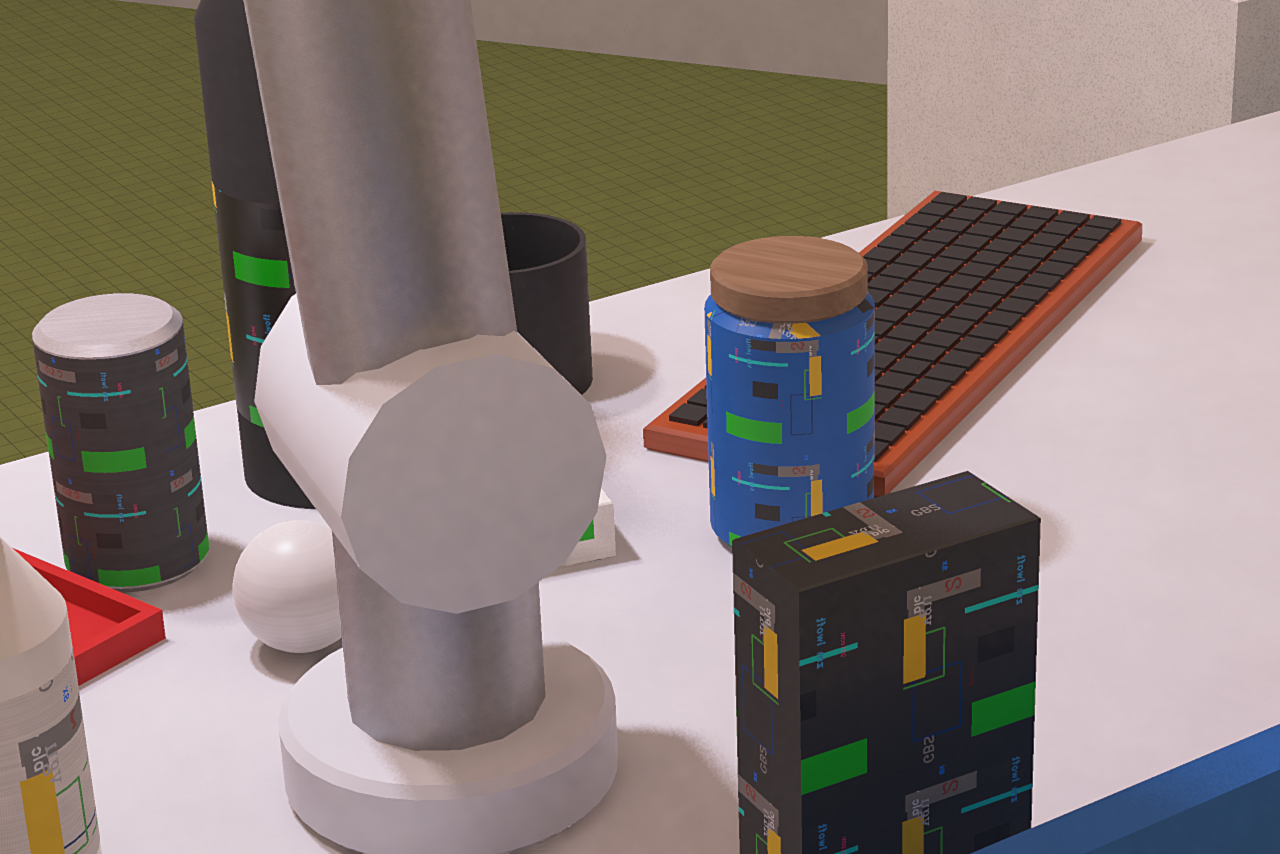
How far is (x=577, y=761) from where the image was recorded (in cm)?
103.9

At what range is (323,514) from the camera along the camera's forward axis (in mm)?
1003

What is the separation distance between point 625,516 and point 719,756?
215 mm

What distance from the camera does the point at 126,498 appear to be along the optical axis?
1212 millimetres

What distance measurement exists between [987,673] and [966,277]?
600 millimetres

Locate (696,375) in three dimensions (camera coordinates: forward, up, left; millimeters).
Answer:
(1428, 27, -29)

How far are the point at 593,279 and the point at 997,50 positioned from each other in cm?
160.8

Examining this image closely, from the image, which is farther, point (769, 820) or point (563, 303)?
point (563, 303)

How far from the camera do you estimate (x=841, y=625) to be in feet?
2.875

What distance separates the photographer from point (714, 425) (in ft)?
4.028

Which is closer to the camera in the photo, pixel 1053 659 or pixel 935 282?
pixel 1053 659

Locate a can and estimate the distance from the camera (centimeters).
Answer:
(122, 440), 120.0 centimeters

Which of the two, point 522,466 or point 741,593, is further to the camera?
point 522,466

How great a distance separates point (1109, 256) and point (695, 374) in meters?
0.260

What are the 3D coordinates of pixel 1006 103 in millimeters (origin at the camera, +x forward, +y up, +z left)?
(2399, 284, -321)

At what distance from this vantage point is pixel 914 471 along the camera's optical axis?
1317 millimetres

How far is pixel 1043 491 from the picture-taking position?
129.3 cm

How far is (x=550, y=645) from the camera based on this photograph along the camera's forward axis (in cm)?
110.9
